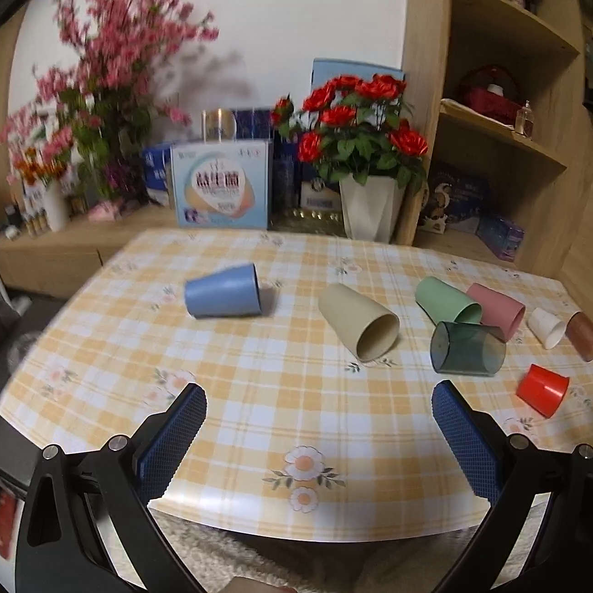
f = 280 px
- farther one between the red cup @ column 543, row 389 and the small white cup @ column 547, row 327: The small white cup
- the blue cup @ column 222, row 298 grasp width: 6.7 centimetres
- the pink cup @ column 497, row 310/the beige cup @ column 358, row 327 closer to camera: The beige cup
- nearer item, the green cup @ column 446, row 301 vs the boxed product: The green cup
